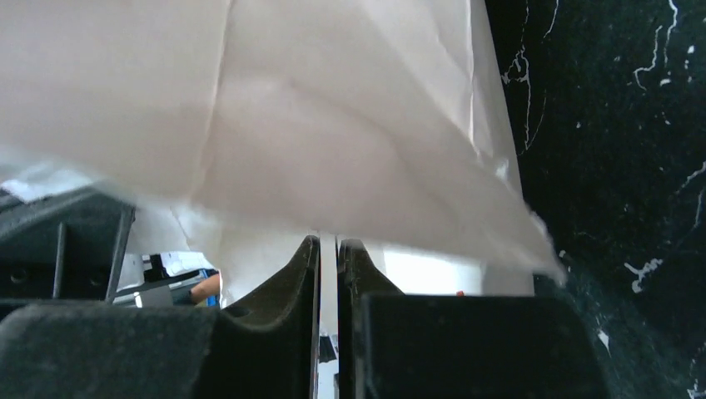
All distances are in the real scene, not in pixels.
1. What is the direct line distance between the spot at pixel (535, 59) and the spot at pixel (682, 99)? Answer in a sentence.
They're about 2.1 inches apart.
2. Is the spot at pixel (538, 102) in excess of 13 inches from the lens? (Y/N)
N
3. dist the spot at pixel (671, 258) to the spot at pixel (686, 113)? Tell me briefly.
Just about 1.7 inches.
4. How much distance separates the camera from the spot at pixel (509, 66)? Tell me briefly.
6.1 inches, roughly.
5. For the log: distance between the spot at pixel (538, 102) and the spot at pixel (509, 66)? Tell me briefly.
0.9 inches or so.
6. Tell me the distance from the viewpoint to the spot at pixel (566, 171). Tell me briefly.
5.4 inches, roughly.
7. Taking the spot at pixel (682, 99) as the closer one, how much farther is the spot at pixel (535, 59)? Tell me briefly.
Estimated 1.7 inches.
